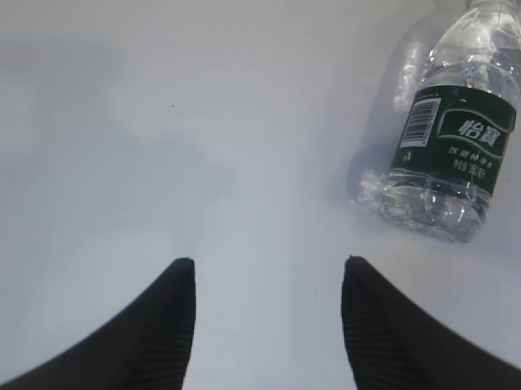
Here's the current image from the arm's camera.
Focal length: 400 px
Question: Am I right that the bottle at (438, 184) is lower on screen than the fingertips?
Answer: No.

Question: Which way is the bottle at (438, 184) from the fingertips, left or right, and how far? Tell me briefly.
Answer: Roughly 97 millimeters right for the bottle.

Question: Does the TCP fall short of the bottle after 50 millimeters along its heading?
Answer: Yes

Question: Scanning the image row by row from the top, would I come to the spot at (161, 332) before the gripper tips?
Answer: No.

